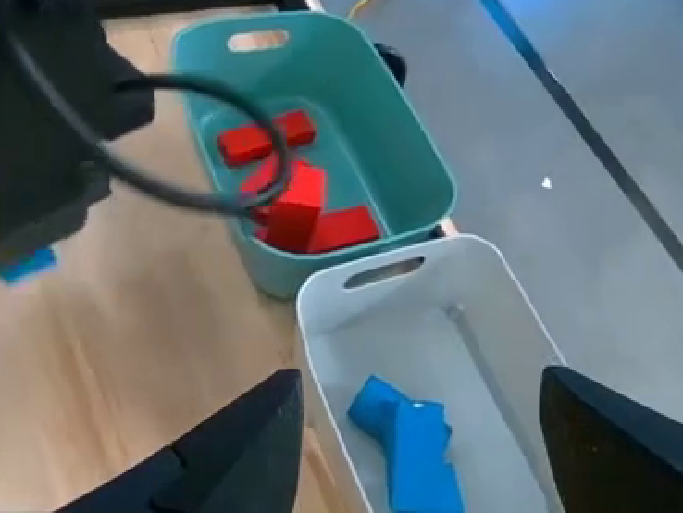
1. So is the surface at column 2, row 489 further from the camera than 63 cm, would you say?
no
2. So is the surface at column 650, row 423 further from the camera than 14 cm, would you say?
no
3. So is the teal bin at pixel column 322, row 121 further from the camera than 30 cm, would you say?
yes
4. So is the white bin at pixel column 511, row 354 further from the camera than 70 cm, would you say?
no
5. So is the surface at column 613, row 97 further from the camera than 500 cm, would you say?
no
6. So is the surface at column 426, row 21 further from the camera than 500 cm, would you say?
no
